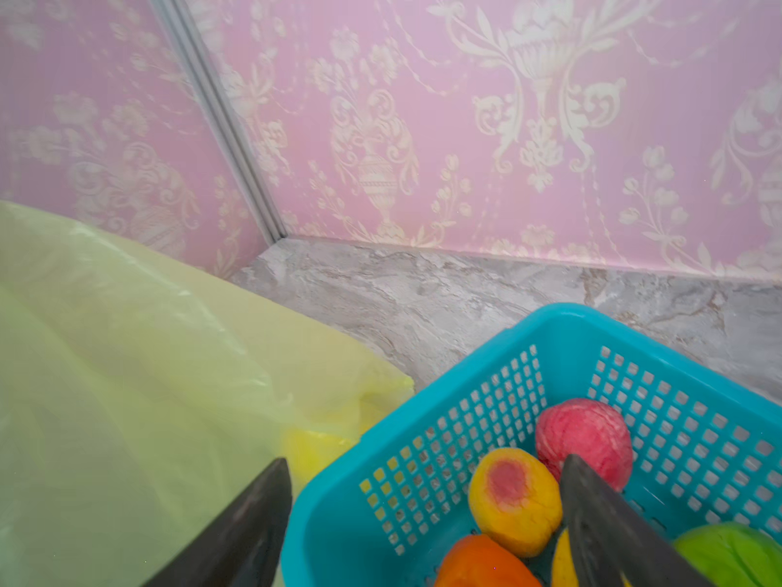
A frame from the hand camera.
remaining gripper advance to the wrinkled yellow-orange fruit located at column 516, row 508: 68mm.
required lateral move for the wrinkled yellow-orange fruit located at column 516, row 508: Right.
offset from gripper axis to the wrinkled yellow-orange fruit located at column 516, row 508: Right by 63mm, down by 130mm.
